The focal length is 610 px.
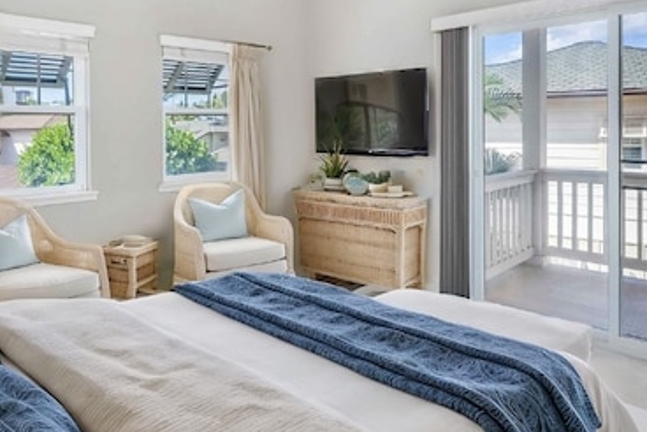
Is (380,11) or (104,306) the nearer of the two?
(104,306)

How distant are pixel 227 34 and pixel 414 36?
1561mm

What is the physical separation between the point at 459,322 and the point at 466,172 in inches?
96.3

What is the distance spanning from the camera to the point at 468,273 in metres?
4.67

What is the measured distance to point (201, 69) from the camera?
16.8ft

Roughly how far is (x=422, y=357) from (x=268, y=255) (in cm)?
275

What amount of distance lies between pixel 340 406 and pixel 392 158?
3698 mm

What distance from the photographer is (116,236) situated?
4.58 meters

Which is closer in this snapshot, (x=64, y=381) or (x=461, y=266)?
(x=64, y=381)

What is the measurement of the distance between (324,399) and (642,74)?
3133 mm

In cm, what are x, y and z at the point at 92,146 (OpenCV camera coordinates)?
(-168, -50, 441)

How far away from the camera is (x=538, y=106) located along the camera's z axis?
14.1 ft

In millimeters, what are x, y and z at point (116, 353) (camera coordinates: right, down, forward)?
(-620, 414, 1821)

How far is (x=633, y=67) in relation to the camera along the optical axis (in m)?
3.73

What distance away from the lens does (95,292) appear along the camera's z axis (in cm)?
373

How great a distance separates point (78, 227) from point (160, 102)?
116 cm

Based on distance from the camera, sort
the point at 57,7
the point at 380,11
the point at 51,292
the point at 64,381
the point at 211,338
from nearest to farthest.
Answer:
the point at 64,381, the point at 211,338, the point at 51,292, the point at 57,7, the point at 380,11

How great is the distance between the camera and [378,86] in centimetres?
510

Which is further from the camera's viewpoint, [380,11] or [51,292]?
[380,11]

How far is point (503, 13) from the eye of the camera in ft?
13.8

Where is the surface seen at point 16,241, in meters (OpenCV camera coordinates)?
(-1.90, 0.16, 3.75)

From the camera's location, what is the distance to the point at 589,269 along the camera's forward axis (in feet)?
13.6

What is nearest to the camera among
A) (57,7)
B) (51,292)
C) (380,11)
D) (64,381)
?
(64,381)
